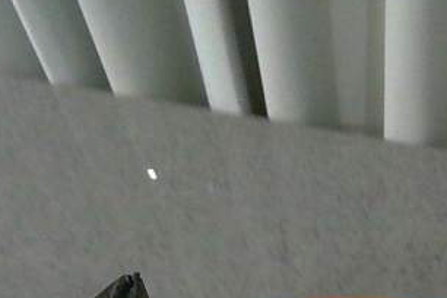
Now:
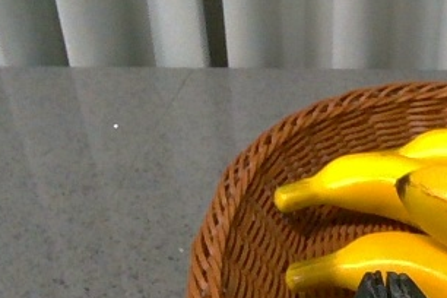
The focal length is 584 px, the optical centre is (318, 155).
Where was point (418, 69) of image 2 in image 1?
out of view
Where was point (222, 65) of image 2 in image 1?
[264, 110]
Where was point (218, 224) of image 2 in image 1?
out of view
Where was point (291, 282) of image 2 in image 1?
out of view
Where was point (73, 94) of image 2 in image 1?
[94, 143]
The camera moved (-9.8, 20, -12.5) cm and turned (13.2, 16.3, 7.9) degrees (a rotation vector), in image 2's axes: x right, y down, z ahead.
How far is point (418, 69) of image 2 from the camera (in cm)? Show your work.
Match in image 1: out of view, so can't triangulate
Depth by eye ≈ 65.2 cm
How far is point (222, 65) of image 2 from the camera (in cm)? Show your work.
Match in image 1: (264, 110)
Lens distortion: small
Corrected for the turn = (264, 110) rotated by (-13.2, -16.3, -7.9) degrees = (89, 268)
Parallax in y = 268 - 65 = 203 px
Pixels from centre = 268 - 155 = 113 px
Depth = (focal length × move down - pixels from centre × move ahead) / parallax = (584 × 20 - 113 × (-12.5)) / 203 = (11680 - (-1412.5)) / 203 = 13092.5 / 203 = 64.5 cm
